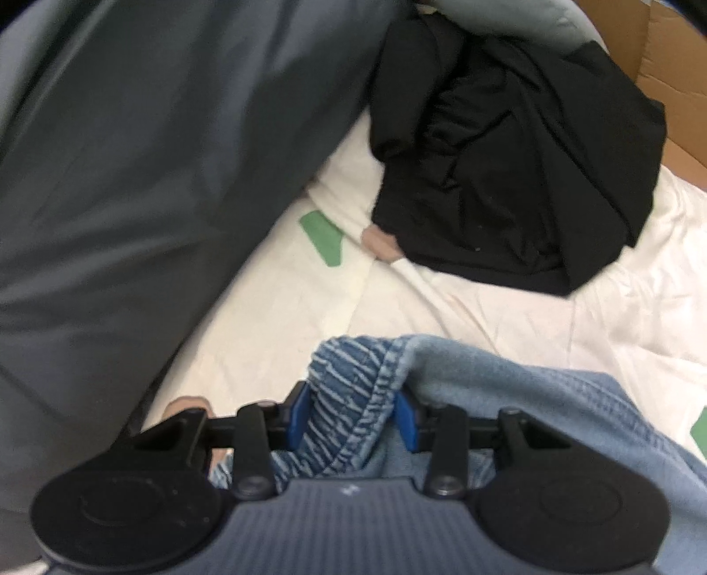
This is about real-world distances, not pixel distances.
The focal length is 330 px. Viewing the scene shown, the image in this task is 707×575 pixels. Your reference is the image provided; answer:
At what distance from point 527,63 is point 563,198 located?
4.28 inches

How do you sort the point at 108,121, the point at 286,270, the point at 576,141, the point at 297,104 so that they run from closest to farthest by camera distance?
the point at 108,121 < the point at 576,141 < the point at 297,104 < the point at 286,270

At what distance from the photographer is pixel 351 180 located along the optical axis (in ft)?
0.83

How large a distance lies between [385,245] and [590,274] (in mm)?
150

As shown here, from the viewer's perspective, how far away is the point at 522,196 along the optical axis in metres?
0.19

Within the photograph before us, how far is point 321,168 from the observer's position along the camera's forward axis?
0.26 m

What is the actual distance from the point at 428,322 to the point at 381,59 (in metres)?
0.21

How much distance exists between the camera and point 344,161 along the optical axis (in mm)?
253

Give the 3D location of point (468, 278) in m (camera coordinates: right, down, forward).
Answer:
(0.079, -0.019, 0.212)

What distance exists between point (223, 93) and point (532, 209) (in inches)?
8.45

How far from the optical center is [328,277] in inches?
9.47

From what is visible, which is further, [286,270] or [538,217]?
[286,270]

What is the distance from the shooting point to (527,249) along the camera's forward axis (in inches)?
7.87

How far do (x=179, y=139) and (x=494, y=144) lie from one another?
0.665ft

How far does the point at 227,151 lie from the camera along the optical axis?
183 mm

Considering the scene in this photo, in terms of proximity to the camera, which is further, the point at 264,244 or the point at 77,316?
the point at 264,244

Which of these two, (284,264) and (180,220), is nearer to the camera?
(180,220)

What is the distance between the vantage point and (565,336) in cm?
18.0

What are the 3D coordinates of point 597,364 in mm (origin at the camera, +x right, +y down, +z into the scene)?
(158, 37, 167)

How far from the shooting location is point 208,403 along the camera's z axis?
22.1 cm

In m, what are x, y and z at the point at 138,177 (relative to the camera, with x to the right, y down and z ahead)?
(-0.119, -0.073, 0.147)

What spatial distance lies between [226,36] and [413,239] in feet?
0.62

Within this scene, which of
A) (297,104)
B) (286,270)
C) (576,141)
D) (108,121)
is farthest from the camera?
(286,270)
